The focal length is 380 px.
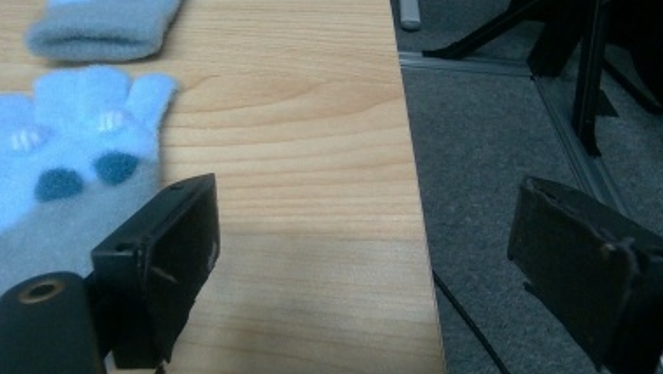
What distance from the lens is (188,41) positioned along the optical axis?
0.641 feet

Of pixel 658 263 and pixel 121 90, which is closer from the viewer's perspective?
pixel 658 263

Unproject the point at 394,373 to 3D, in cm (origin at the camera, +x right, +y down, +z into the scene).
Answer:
(1.7, 5.1, 10.6)

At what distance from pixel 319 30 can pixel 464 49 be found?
110.8 centimetres

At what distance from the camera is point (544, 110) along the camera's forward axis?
43.33 inches

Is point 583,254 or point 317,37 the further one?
point 317,37

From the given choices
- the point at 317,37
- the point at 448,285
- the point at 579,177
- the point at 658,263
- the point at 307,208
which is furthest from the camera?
the point at 579,177

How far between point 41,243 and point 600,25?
126.4 centimetres

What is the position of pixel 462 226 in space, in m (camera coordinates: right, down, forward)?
(0.289, 0.087, 0.843)

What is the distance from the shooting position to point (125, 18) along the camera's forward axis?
0.567 feet

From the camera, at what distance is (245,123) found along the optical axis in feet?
0.527

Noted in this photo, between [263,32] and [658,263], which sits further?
[263,32]

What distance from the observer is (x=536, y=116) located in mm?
1083

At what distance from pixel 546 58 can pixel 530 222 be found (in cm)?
128.7

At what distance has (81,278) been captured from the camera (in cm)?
6.0

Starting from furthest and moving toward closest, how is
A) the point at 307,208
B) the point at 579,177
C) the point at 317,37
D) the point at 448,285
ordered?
the point at 579,177
the point at 448,285
the point at 317,37
the point at 307,208

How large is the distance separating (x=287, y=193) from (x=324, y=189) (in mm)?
14

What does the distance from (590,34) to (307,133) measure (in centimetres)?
116.9

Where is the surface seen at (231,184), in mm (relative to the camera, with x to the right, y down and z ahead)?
(-37, -1, 141)

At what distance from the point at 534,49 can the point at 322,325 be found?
133.1 centimetres

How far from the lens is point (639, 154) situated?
39.87 inches

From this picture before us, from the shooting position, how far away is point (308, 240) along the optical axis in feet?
0.422

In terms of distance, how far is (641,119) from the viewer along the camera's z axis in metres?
1.100
